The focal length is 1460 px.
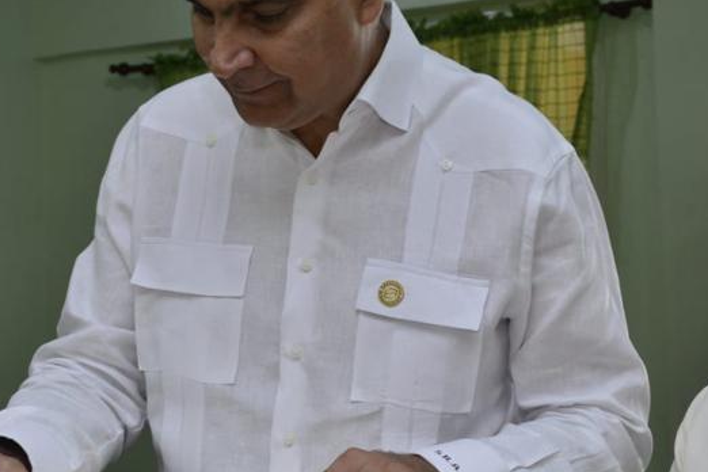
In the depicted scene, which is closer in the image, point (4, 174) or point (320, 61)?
point (320, 61)

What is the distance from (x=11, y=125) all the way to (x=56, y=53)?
1.34ft

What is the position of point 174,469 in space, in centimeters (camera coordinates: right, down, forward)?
(-20, 26, 163)

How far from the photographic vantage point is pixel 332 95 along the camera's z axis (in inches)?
60.3

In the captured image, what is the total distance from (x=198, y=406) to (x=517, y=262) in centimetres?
38

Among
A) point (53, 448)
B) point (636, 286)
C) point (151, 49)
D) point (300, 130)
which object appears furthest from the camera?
point (151, 49)

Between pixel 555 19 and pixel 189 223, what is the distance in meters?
4.19

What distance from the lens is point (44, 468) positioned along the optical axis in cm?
135

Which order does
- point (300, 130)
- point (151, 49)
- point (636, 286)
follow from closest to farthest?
point (300, 130) → point (636, 286) → point (151, 49)

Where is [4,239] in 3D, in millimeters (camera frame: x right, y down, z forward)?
(-1648, 14, 7045)

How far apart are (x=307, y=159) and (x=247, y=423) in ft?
0.98

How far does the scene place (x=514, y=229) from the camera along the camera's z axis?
1556mm

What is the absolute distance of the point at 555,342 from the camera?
1.53 metres

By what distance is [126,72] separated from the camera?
695cm

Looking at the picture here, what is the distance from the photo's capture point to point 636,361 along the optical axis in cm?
156

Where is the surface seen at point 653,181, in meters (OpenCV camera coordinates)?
(1.15, -0.21, 5.55)

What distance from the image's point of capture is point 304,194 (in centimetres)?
162

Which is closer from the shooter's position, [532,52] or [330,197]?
[330,197]

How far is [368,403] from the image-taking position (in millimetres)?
1557

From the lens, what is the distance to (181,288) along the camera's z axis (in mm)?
1613

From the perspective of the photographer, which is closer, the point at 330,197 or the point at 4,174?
the point at 330,197

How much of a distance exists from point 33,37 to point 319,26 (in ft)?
19.8

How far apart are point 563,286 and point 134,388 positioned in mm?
500
